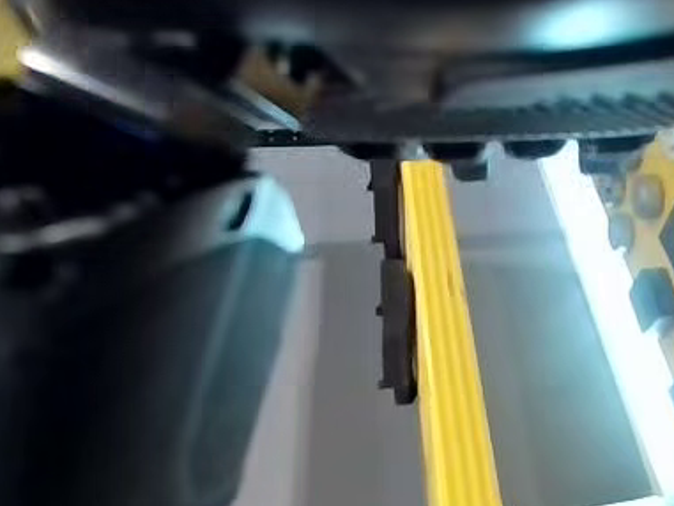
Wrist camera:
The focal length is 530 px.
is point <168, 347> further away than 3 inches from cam No
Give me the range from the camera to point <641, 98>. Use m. I'd say 0.06 metres.
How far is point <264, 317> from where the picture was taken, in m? Maybe 0.07 metres.
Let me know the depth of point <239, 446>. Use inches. Maybe 3 inches.
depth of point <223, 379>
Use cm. Maybe 6 centimetres.
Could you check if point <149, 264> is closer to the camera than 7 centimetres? Yes
